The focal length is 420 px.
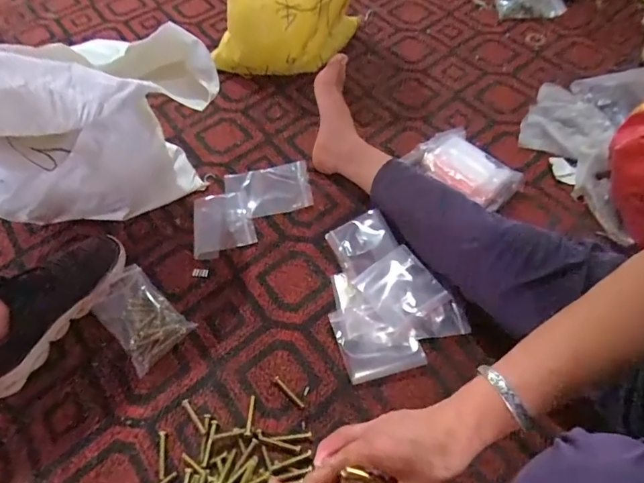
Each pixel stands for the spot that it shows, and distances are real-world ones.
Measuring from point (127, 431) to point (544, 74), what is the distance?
1.013m

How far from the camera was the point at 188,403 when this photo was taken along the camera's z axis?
1.784 feet

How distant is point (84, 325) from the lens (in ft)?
1.959

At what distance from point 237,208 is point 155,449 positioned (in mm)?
367

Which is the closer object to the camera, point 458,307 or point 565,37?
point 458,307

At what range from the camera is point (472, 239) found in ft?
1.883

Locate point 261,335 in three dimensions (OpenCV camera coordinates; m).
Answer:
(-0.086, 0.134, 0.592)

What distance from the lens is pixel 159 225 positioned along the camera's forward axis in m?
0.693

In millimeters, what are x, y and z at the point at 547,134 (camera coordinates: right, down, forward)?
(419, -199, 772)

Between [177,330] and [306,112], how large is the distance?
0.470 metres

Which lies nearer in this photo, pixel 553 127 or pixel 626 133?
pixel 626 133

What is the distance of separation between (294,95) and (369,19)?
11.90 inches

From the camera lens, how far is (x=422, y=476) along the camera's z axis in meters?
0.324

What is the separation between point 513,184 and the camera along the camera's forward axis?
2.240ft

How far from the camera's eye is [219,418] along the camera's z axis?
0.538 m

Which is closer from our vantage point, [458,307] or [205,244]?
[458,307]

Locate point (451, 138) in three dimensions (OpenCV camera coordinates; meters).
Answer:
(0.227, -0.181, 0.731)

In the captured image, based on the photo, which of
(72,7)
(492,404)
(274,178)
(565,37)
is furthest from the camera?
(72,7)

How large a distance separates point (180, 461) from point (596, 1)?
4.258 feet

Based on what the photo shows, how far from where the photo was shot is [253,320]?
23.70 inches

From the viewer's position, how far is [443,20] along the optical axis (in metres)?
1.015

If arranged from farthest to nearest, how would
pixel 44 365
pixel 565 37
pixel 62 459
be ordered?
pixel 565 37 > pixel 44 365 > pixel 62 459

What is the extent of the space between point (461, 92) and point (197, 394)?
0.737 meters
